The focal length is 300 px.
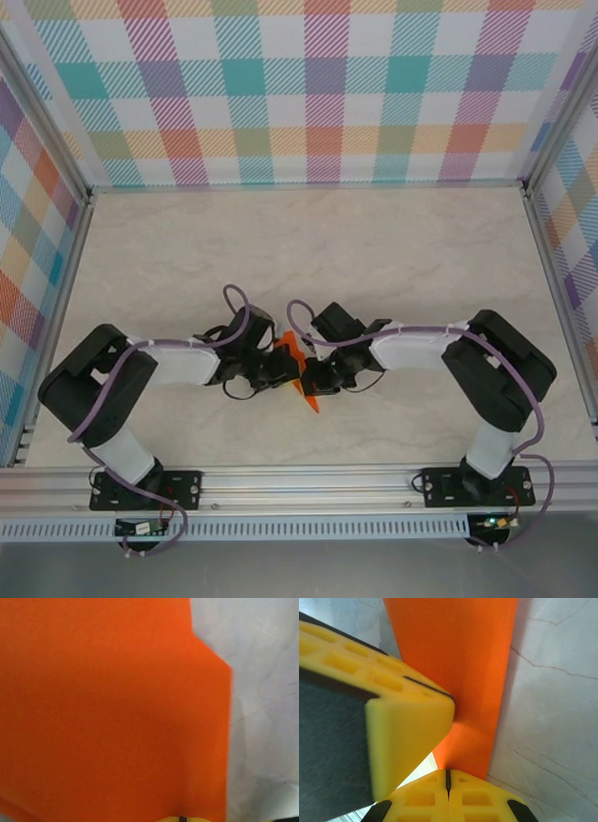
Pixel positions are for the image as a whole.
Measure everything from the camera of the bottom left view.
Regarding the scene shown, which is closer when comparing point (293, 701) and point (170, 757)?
point (170, 757)

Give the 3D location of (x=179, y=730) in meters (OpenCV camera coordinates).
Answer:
(0.008, 0.006, 0.082)

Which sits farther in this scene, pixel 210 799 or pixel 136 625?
pixel 210 799

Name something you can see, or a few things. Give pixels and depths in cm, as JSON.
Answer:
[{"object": "paper", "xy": [78, 690], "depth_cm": 6.1}]

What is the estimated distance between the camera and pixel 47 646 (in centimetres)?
5.6

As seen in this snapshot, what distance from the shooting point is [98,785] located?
7.1 centimetres

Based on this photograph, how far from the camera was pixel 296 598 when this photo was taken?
0.099m

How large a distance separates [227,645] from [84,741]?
4.8 centimetres

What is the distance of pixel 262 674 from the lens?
9.9 centimetres

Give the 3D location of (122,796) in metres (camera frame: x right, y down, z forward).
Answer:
(-0.007, 0.022, 0.076)

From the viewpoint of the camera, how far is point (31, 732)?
5.8 centimetres

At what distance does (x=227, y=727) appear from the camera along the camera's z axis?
0.096 m

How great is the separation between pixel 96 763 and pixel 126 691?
0.017 metres

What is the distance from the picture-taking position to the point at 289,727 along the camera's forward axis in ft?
0.404

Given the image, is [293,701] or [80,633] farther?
[293,701]

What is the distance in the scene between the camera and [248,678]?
0.095m

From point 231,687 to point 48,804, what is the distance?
59mm

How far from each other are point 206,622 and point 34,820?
6.1 centimetres
